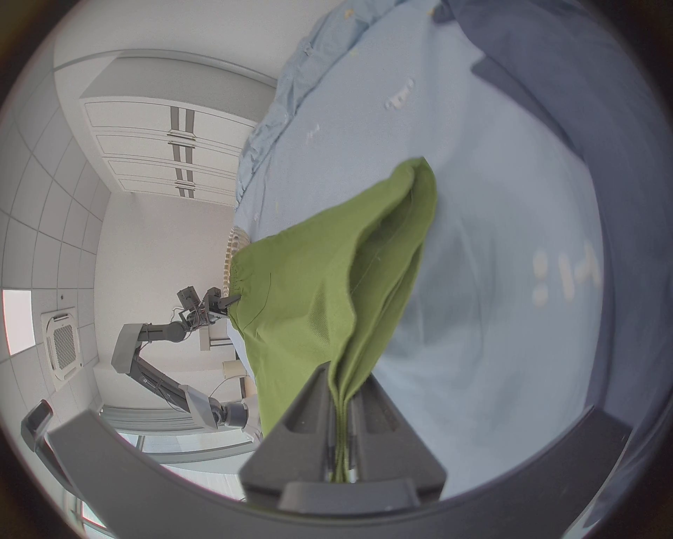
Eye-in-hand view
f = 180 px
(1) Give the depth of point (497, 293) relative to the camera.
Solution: 9.5 centimeters
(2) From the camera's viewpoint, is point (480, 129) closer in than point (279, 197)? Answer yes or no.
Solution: yes
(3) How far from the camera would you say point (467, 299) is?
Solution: 11.2 centimeters
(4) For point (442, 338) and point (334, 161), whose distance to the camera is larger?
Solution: point (334, 161)
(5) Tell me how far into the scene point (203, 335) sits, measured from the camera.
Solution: 273.6 centimeters
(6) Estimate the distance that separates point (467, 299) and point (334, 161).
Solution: 26.0 centimeters
